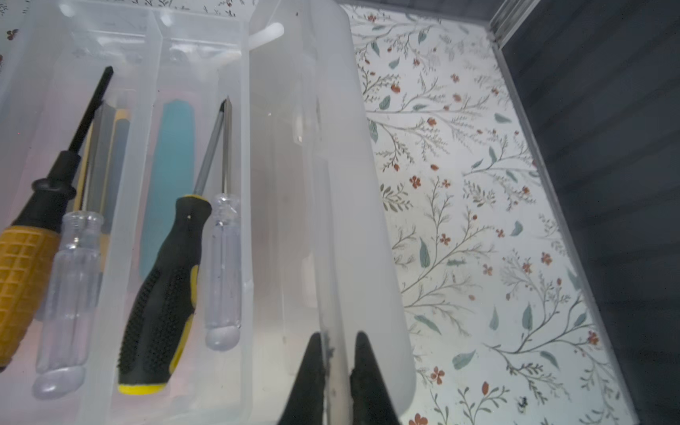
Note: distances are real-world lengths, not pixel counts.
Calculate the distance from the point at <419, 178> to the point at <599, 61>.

It's about 322 mm.

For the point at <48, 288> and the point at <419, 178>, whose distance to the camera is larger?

My answer is the point at <419, 178>.

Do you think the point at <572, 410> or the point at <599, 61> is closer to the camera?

The point at <572, 410> is in front.

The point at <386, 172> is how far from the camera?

Somewhere near 354 mm.

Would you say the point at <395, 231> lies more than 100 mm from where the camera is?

yes

